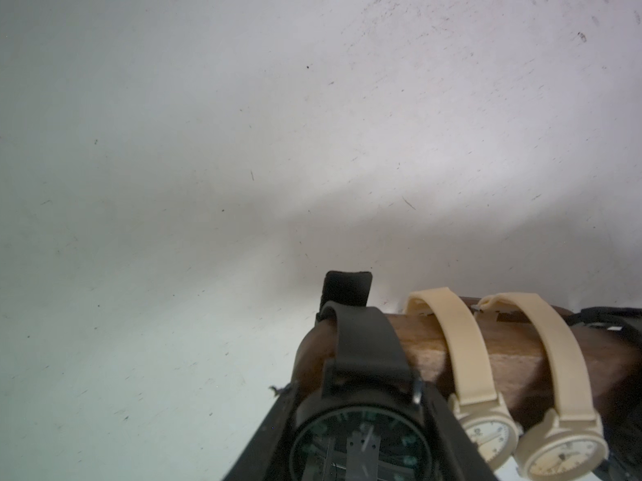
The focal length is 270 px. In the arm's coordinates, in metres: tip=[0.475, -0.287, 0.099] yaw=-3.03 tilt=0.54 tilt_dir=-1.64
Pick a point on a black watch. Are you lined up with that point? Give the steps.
Black watch: at (360, 449)
Going straight down, the gripper lands at: (361, 396)
Gap right in the image: about -0.002 m
Gap up in the image: about -0.004 m
Image right, in the arm's axes = (cos(yaw), sin(yaw)) = (cos(-3.03), sin(-3.03)) = (-0.994, -0.111)
Image up, in the arm's axes = (-sin(yaw), cos(yaw)) = (0.111, -0.994)
Move = gap right * image right + gap up * image up = -0.002 * (-0.994, -0.111) + (-0.004) * (0.111, -0.994) = (0.002, 0.004) m
New position = tip + move = (0.475, -0.287) + (0.002, 0.004) = (0.477, -0.283) m
Distance to move = sqrt(0.002^2 + 0.004^2) = 0.004 m
Lined up (within 0.02 m)? 0.004 < 0.02, so yes
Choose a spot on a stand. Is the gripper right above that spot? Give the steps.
Stand: at (432, 351)
Going straight down, the gripper lands at: (361, 396)
Gap right in the image: about 0.027 m
Gap up in the image: about 0.013 m
Image right, in the arm's axes = (cos(yaw), sin(yaw)) = (cos(-3.03), sin(-3.03)) = (-0.994, -0.111)
Image up, in the arm's axes = (-sin(yaw), cos(yaw)) = (0.111, -0.994)
Move = gap right * image right + gap up * image up = 0.027 * (-0.994, -0.111) + 0.013 * (0.111, -0.994) = (-0.025, -0.016) m
New position = tip + move = (0.475, -0.287) + (-0.025, -0.016) = (0.450, -0.303) m
Distance to move = sqrt((-0.025)^2 + (-0.016)^2) = 0.030 m
Lined up (within 0.02 m)? 0.030 >= 0.02, so no
